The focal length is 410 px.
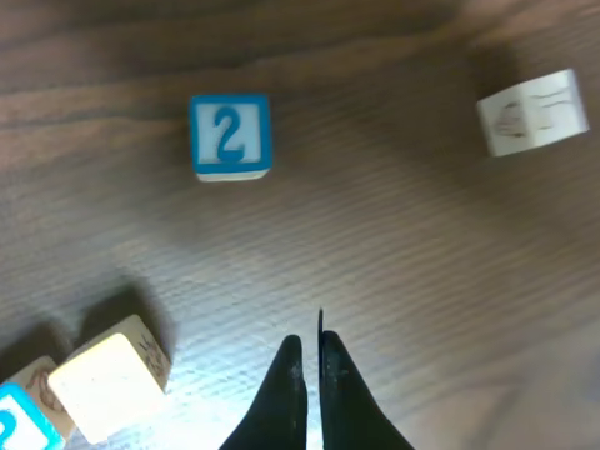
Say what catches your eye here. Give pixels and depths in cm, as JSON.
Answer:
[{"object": "yellow-faced cube", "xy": [108, 383], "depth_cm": 14.6}]

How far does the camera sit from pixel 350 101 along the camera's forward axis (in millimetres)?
196

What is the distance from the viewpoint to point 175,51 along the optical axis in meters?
0.180

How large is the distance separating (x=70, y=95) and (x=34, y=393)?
0.118 meters

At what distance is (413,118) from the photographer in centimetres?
20.3

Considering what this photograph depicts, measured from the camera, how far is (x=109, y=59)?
17.4cm

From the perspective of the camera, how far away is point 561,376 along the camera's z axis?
221 mm

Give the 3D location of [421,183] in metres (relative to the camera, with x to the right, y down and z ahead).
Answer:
(0.061, -0.021, 0.204)

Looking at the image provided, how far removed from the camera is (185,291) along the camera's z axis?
0.181m

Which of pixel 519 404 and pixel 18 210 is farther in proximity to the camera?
pixel 519 404

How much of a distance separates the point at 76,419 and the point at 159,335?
0.044 m

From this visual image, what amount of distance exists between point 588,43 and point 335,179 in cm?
16.9

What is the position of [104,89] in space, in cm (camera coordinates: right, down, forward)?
(-8.4, -5.8, 17.4)

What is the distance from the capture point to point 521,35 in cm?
21.6

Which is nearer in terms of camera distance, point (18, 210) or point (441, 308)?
point (18, 210)

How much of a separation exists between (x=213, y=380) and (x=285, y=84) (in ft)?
0.460

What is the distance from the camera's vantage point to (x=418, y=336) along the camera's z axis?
203 mm
